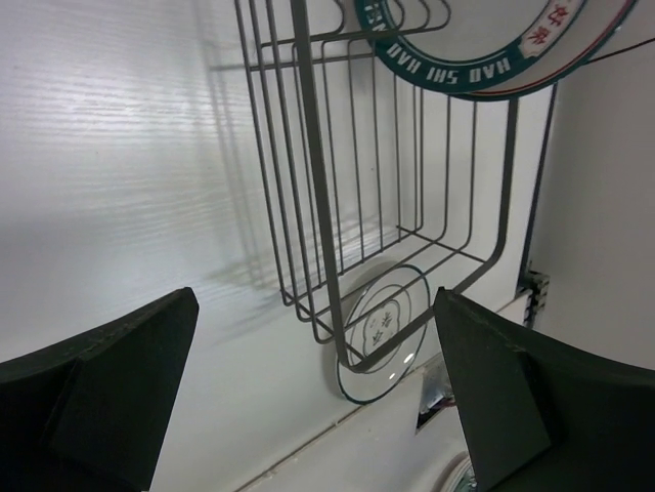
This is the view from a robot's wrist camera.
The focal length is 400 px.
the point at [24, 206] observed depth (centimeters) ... 22
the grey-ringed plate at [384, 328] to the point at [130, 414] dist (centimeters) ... 42
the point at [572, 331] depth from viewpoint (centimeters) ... 98
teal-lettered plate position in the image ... [481, 56]
